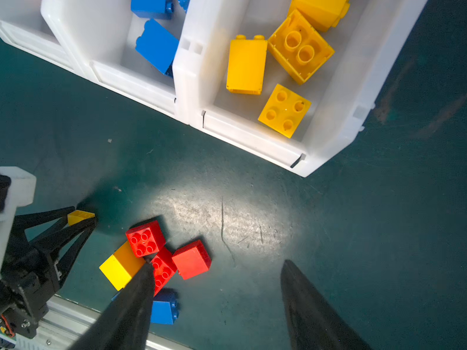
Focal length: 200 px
To face the blue lego at (156,44) head-on, the hand should translate 0.05 meters left and 0.10 meters up.
To line up with the red neighbour at (191,259), the gripper must shift left.
The square yellow brick at (122,265) lies at roughly 0.25 meters from the camera.
The sideways correction needed to align the end effector with the square yellow brick at (122,265) is 0.11 meters left.
In the pointing direction, the distance still to close between the jaws and the blue lego at (156,44) is 0.15 meters.
In the pointing direction, the distance still to close between the jaws and the red neighbour at (191,259) is 0.11 meters.
